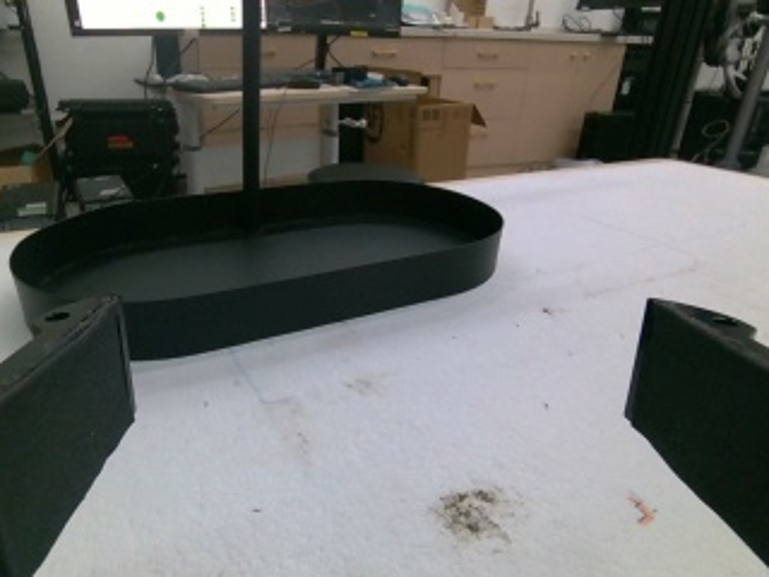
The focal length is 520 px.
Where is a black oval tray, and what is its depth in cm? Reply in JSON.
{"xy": [263, 263], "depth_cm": 34.2}
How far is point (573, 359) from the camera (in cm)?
24.7
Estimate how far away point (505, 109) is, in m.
2.911
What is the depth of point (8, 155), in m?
2.323
